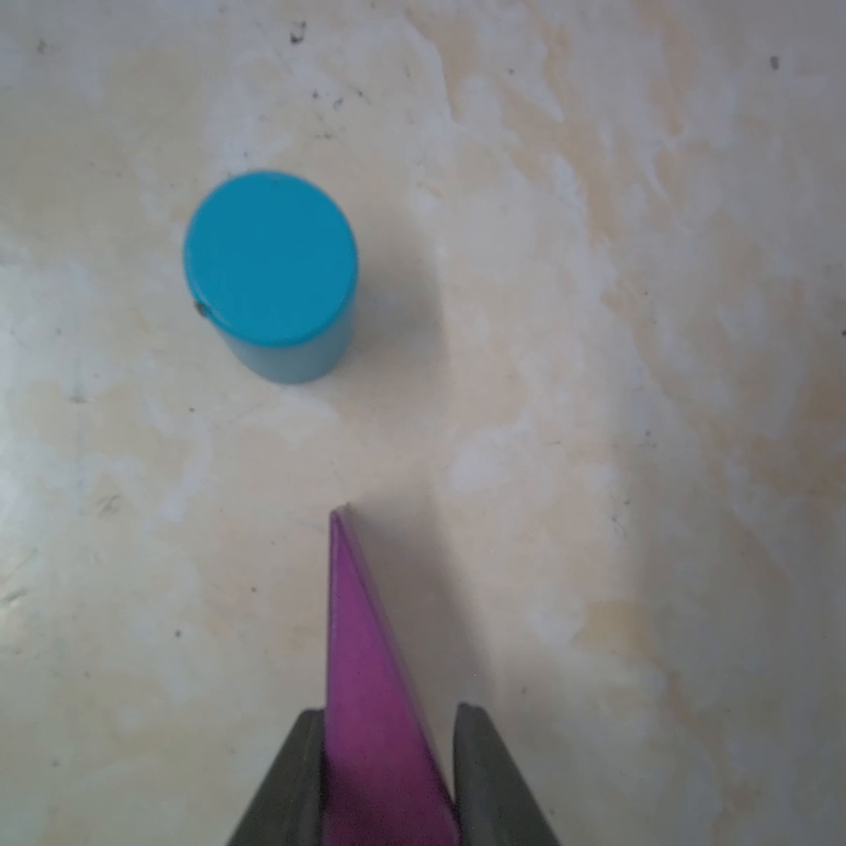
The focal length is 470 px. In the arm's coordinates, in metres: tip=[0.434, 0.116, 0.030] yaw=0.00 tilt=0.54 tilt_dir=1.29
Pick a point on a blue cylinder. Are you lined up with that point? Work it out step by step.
Blue cylinder: pixel (271, 254)
Where the gripper would land: (399, 720)
Offset right in the picture ≈ -0.025 m
Offset up in the picture ≈ 0.081 m
Picture right, in the arm's axes = (cos(yaw), sin(yaw)) = (cos(0.00), sin(0.00)) = (1.000, 0.000)
Picture up, in the arm's axes = (-sin(yaw), cos(yaw)) = (0.000, 1.000)
Move = offset right × picture right + offset up × picture up = -0.025 × (1.000, 0.000) + 0.081 × (0.000, 1.000) = (-0.025, 0.081) m
New position = tip + move = (0.434, 0.116) + (-0.025, 0.081) = (0.409, 0.197) m
Distance to move = √((-0.025)² + 0.081²) = 0.085 m
Lined up (within 0.02 m)? 0.085 ≥ 0.02, so no
